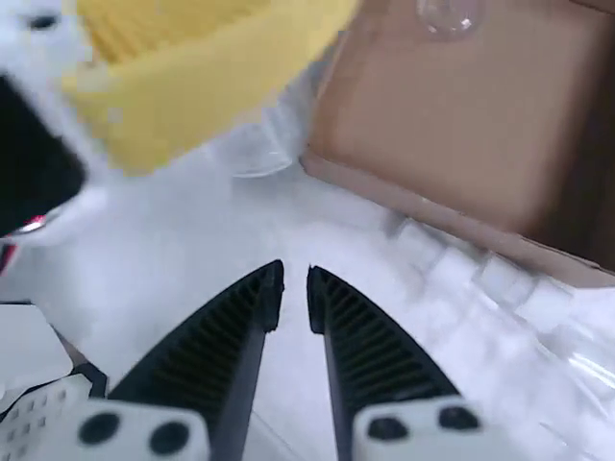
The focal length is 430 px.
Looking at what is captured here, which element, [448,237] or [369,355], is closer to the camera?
[369,355]

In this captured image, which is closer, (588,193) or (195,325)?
(195,325)

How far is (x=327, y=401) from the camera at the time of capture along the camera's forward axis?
0.748ft

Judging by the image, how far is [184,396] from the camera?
85 millimetres

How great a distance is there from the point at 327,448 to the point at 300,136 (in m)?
0.173

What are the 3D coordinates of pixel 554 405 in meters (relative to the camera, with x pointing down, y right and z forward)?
(0.089, 0.121, 0.221)

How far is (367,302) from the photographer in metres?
0.119

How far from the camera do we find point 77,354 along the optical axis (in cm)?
24.2

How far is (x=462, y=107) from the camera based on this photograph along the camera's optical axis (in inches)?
10.26

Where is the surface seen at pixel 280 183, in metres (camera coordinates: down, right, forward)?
(-0.028, -0.022, 0.255)

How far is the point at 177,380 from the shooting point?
89 mm

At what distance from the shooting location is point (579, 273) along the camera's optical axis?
0.200 metres

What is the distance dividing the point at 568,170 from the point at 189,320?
0.231m

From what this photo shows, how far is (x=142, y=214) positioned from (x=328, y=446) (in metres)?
0.166

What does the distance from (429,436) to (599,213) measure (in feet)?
0.720

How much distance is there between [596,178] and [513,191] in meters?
0.046

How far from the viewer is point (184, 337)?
0.101m

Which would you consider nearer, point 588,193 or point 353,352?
point 353,352

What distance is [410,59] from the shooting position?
26.7 centimetres

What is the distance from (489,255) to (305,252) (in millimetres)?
100

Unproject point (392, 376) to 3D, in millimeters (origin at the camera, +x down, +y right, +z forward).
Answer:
(31, 16, 91)
